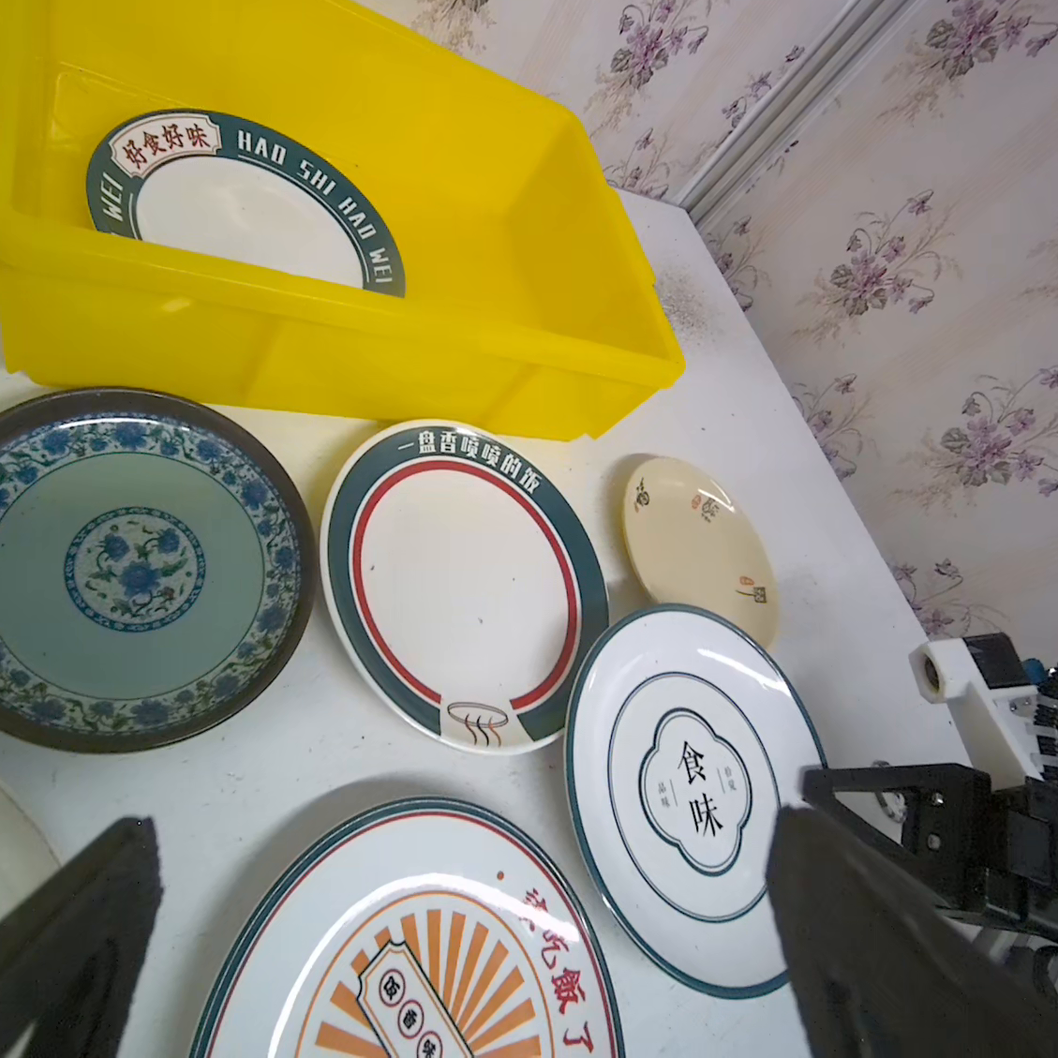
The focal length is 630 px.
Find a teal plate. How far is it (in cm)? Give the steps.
Position in the image: (108, 567)
Edges: (106, 389), (106, 751)
Size in the image = 751 - 389 = 362 px
Actual size: about 14.2 cm
Depth = focal length * actual size / size in the image = 630 * 14.2 / 362 = 24.7 cm
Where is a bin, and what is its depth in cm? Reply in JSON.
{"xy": [311, 351], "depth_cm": 29.5}
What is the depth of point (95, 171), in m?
0.329
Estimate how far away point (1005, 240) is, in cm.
61.4
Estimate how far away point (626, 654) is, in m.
0.370
